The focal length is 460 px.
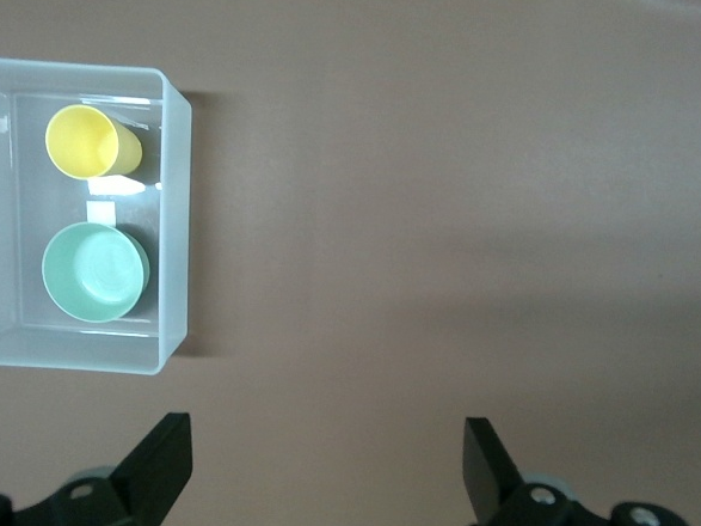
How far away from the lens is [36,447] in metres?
0.617

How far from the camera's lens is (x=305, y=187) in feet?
1.893

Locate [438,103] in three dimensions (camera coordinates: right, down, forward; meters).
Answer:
(0.108, -0.195, 0.565)

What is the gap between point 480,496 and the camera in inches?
5.06

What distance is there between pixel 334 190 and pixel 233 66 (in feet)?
0.632

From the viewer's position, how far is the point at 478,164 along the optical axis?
0.573 meters

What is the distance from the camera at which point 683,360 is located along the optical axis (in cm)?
60.1

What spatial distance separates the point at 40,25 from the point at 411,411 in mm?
662

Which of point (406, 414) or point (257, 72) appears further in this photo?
point (406, 414)

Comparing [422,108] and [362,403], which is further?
[362,403]

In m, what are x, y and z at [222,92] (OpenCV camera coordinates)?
(-0.155, -0.207, 0.565)

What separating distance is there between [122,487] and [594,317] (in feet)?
2.001

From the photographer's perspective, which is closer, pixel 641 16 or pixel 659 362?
pixel 641 16

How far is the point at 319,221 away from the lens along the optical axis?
0.582 m

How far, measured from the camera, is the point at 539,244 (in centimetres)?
58.4

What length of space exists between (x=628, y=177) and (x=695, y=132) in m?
0.099

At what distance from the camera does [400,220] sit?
58.1cm

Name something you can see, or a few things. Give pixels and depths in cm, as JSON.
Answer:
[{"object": "cup", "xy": [88, 142], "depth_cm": 53.7}, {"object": "bowl", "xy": [91, 273], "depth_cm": 58.8}]
